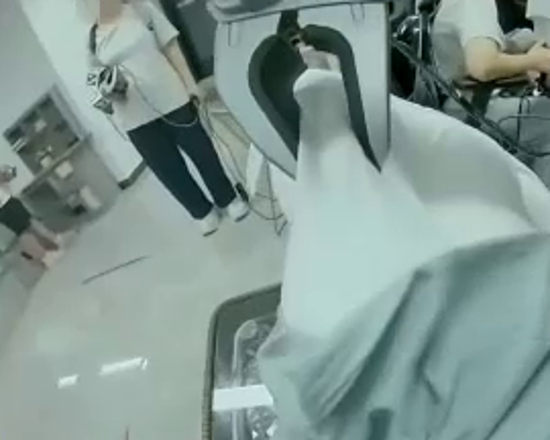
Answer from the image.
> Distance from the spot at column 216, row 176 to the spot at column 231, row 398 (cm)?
About 171.7 centimeters.
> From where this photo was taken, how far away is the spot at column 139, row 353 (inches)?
About 62.9 inches.
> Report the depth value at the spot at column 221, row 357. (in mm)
About 478 millimeters.
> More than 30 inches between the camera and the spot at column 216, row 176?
Yes.
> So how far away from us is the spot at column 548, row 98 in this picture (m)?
About 0.906 meters.
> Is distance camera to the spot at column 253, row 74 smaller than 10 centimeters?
No.
